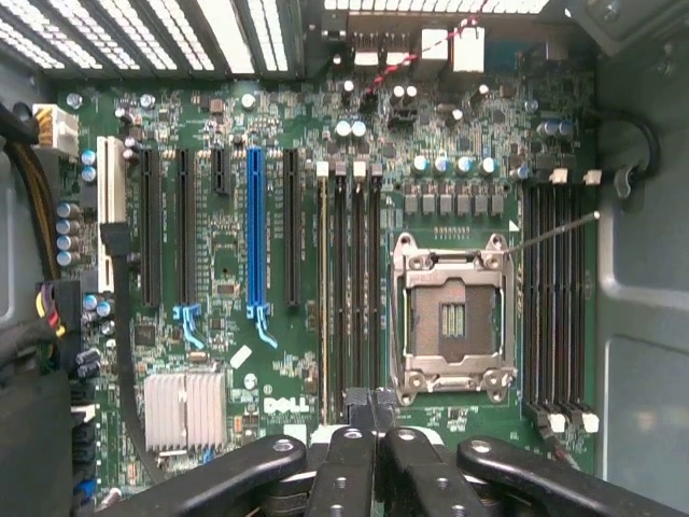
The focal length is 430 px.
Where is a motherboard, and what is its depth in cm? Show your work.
Position in the image: (326, 226)
Edge pixels: (82, 288), (594, 262)
Span in pixels = √((594 − 82)² + (288 − 262)²) = 513 px
True span ≈ 30.7 cm
Distance = focal length × true span ÷ span in pixels = 430 × 30.7 ÷ 513 = 25.7 cm
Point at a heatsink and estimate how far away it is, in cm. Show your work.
Position in the image: (183, 403)
Edge pixels: (145, 412), (225, 410)
Span in pixels = √((225 − 145)² + (412 − 410)²) = 80 px
True span ≈ 4.5 cm
Distance = focal length × true span ÷ span in pixels = 430 × 4.5 ÷ 80 = 24.2 cm
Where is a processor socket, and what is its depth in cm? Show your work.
Position in the image: (450, 334)
Edge pixels: (450, 250), (453, 391)
Span in pixels = √((453 − 450)² + (391 − 250)²) = 141 px
True span ≈ 8.4 cm
Distance = focal length × true span ÷ span in pixels = 430 × 8.4 ÷ 141 = 25.6 cm
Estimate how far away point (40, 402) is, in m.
0.202
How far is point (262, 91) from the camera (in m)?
0.250
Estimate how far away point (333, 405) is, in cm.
25.0
